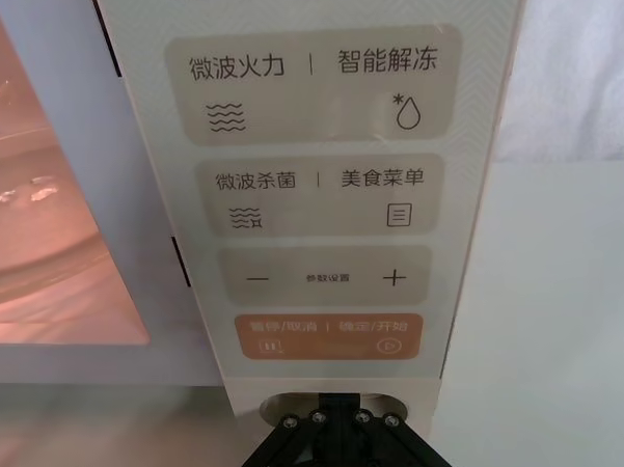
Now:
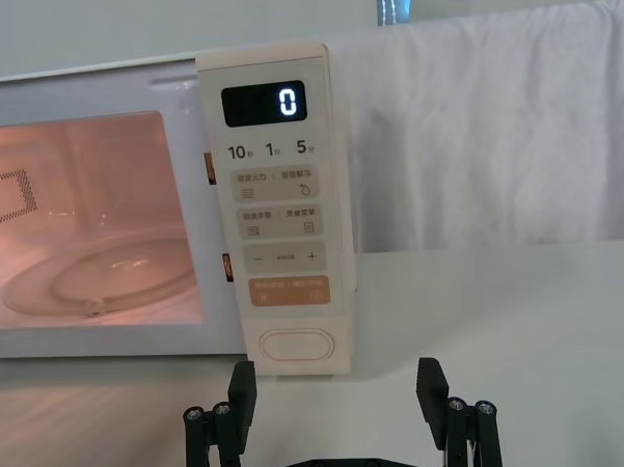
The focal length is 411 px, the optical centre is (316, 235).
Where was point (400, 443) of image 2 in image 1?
out of view
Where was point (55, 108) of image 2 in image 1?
out of view
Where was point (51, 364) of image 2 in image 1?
out of view
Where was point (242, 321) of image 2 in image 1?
[224, 379]
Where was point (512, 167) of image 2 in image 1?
[613, 40]
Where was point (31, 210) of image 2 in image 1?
out of view
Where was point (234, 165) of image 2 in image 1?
[176, 23]
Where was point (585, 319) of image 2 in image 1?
out of view
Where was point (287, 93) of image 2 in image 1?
out of view
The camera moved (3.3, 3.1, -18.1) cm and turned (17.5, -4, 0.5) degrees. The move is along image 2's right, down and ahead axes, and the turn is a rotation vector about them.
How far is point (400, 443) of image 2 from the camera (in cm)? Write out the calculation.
Match in image 1: out of view, so can't triangulate
Depth: about 27.0 cm
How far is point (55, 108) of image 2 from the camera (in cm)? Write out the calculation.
Match in image 1: out of view, so can't triangulate
Depth: about 26.7 cm
